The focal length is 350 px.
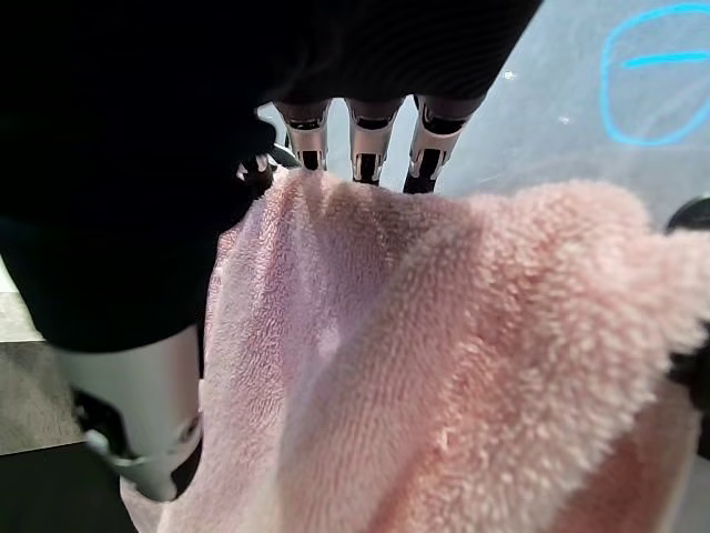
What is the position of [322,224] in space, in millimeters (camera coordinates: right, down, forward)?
(-6, -20, 125)

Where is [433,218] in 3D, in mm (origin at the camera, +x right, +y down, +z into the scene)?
(28, -19, 103)

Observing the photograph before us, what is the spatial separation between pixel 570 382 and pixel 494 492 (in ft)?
0.094

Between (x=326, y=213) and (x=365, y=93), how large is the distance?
4.3 cm

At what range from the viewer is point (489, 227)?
0.083 meters

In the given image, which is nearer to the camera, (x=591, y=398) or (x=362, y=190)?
(x=591, y=398)

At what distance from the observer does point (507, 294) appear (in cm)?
8.1

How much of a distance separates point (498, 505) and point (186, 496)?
0.480 ft

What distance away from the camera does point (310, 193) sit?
135 mm

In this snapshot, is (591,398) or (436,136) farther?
(436,136)

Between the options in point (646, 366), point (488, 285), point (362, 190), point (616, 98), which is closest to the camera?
point (646, 366)

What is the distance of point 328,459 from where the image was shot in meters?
0.103

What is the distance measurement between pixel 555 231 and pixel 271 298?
0.098 meters

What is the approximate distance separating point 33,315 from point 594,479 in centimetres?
11.9

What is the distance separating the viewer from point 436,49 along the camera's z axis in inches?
3.16

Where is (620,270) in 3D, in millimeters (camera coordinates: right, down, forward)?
(54, -2, 67)

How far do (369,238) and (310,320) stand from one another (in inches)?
1.51

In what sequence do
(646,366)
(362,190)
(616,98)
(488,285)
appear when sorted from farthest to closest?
(616,98), (362,190), (488,285), (646,366)

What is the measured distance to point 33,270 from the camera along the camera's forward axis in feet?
0.185

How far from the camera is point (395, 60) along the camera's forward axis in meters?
0.079

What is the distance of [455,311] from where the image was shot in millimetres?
86

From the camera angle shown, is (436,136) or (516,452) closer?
(516,452)

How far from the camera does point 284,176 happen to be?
0.494ft
